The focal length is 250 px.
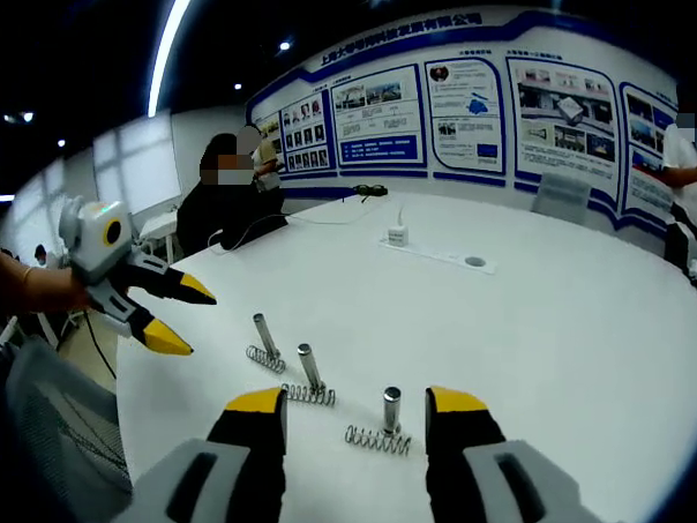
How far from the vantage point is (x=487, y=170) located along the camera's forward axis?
1726 mm

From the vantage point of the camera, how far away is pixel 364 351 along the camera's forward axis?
254 millimetres

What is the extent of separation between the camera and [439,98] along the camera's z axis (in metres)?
1.714

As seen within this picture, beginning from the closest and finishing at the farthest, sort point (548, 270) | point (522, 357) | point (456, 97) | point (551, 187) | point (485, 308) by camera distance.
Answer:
point (522, 357) < point (485, 308) < point (548, 270) < point (551, 187) < point (456, 97)

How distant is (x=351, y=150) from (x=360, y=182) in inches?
16.33

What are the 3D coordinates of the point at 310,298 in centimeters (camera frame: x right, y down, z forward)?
(-5.8, 5.6, 36.6)

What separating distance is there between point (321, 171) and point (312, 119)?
764 mm

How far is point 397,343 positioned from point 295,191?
12.595ft

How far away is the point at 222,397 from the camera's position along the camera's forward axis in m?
0.202

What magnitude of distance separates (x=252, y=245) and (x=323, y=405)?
54.7cm

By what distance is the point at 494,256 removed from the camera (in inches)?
16.78

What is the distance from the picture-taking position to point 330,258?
0.495 meters

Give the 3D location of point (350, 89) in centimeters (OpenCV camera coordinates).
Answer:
(0.0, -198.0, 227.8)

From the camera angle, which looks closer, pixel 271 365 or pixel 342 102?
pixel 271 365

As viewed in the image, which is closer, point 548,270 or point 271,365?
point 271,365

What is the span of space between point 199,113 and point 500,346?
17.181 ft

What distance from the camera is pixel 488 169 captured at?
5.622 ft

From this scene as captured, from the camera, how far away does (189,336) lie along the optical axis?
0.298 m

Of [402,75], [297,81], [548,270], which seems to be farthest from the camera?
[297,81]

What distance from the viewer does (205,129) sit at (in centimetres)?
354.6

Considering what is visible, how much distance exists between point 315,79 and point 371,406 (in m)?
3.474

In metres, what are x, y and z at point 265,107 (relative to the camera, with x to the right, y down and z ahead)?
(-1.437, -2.669, 3.416)

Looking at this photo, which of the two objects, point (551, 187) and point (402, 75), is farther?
point (402, 75)
